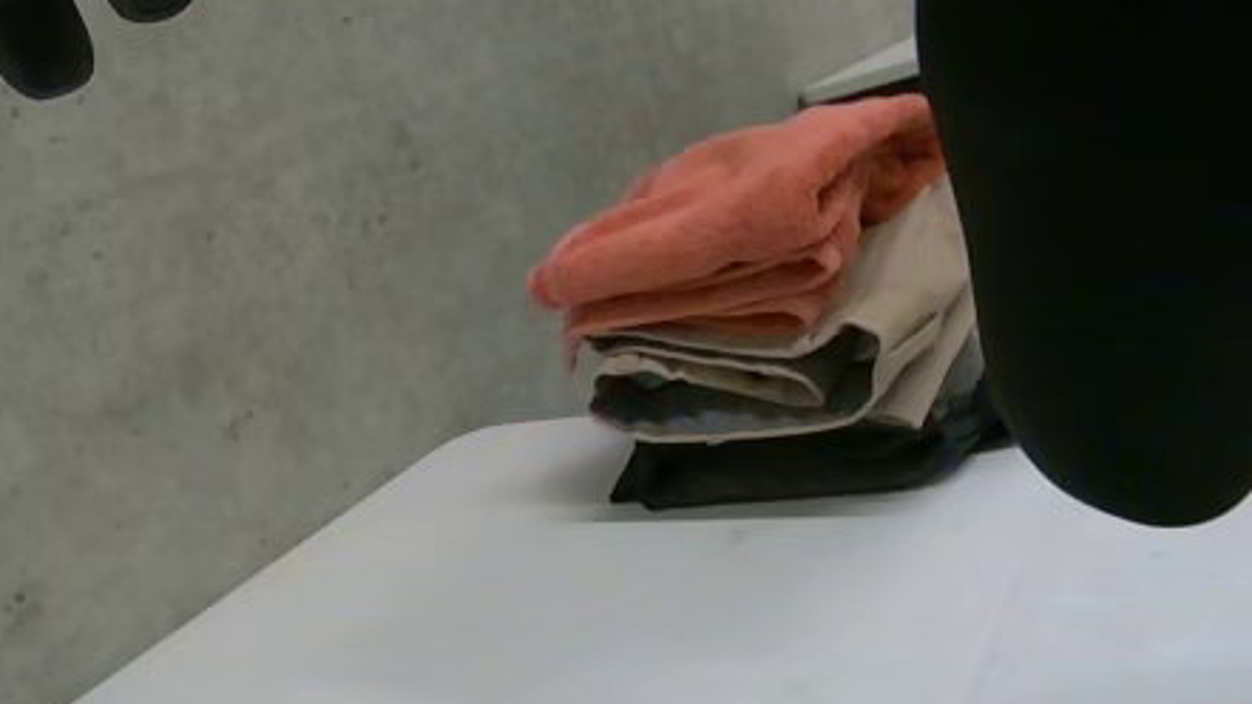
What's the camera's distance to the garment at [742, 228]?
A. 568 mm
B. 938 mm
Answer:
A
Sanity check: how long is the garment at [742, 228] really?
A. 587 mm
B. 367 mm
C. 229 mm
Answer:
C
